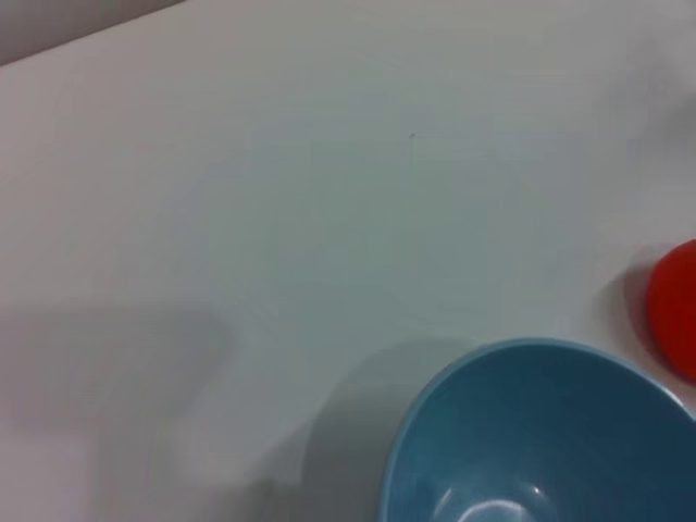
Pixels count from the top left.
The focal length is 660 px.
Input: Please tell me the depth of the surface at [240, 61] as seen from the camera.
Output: That's 39.2 cm.
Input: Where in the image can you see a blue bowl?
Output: [544, 436]
